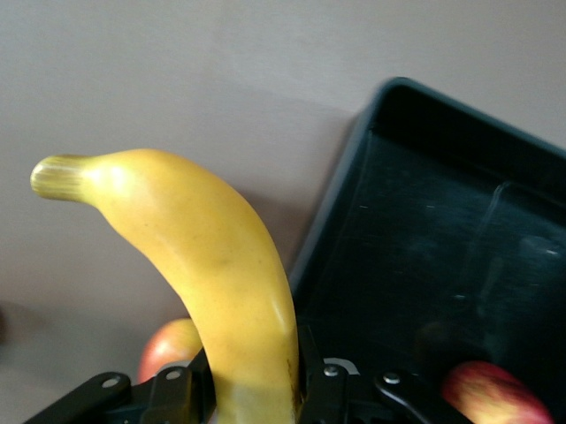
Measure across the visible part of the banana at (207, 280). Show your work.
Physical size: about 11.0 cm
Edges: (107, 154), (298, 394)
Size in the image = sqrt((298 - 107)^2 + (394 - 154)^2) = 307 px
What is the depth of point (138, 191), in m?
0.110
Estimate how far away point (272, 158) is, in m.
0.275
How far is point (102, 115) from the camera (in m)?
0.267
